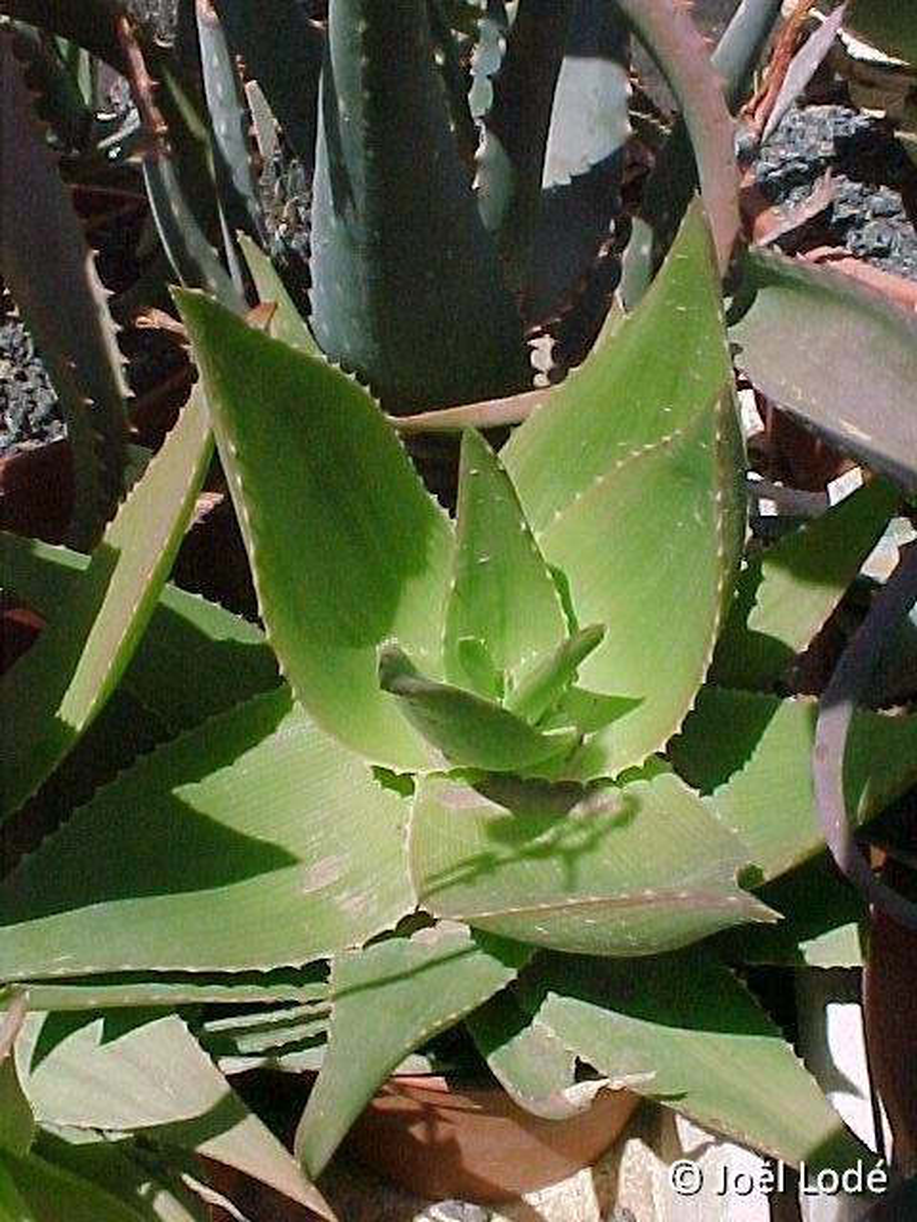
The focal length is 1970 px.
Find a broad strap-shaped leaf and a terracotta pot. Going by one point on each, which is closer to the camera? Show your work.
Broad strap-shaped leaf: pixel (327, 526), depth ≈ 92.8 cm
Terracotta pot: pixel (476, 1138), depth ≈ 113.0 cm
Depths: 92.8 < 113.0
Closer to the camera: broad strap-shaped leaf
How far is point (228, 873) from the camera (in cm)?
93.7
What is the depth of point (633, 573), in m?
0.932
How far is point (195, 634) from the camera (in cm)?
101.3
